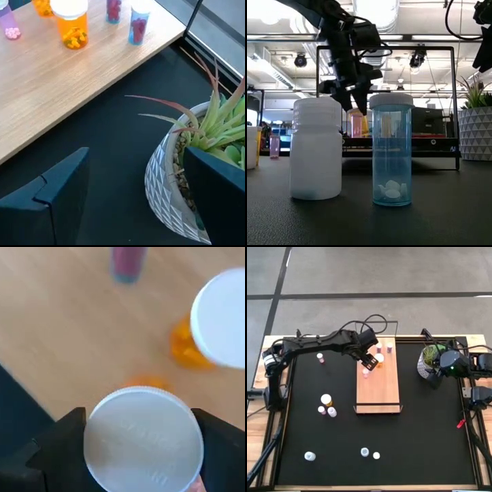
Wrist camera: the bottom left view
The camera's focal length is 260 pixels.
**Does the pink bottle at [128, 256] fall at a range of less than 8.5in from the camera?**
Yes.

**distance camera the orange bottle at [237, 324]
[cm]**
11.4

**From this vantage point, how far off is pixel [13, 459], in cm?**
6.2

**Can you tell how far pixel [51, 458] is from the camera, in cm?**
6.4

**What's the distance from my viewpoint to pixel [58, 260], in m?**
0.183

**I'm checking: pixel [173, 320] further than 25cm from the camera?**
No.

